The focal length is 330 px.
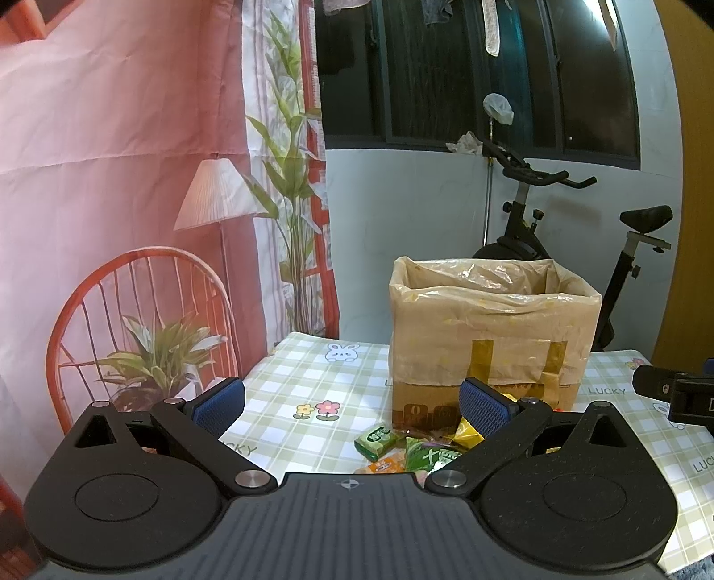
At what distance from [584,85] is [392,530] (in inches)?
76.45

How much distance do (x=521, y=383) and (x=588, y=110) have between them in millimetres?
1600

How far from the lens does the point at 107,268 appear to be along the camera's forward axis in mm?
360

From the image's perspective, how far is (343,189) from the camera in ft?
4.288

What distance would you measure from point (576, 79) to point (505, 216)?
3.023ft

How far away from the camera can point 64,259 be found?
0.294m

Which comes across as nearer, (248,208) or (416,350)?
(416,350)

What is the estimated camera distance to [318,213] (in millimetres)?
956

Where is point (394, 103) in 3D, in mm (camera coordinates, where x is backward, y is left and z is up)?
(-1474, -222, 1004)

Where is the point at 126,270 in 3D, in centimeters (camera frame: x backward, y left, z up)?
(-39.2, 31.5, 4.3)

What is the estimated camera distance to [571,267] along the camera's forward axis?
54.86 inches

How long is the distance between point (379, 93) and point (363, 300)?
1024 millimetres

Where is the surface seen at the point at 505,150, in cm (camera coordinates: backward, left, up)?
(-132.8, -72.4, 70.6)

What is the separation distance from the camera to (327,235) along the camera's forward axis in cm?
101.5

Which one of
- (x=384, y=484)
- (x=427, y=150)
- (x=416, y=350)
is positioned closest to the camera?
(x=384, y=484)

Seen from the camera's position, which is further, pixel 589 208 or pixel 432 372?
pixel 589 208

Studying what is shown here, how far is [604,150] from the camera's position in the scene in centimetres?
113.2

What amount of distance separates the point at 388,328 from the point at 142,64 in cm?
145.2

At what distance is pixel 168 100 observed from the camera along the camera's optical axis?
0.402 meters

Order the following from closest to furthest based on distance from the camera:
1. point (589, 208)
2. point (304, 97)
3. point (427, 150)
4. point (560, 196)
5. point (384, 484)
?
point (384, 484), point (304, 97), point (589, 208), point (560, 196), point (427, 150)

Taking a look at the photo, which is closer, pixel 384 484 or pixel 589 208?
pixel 384 484

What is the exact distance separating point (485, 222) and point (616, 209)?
2.618ft

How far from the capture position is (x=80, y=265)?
12.56 inches
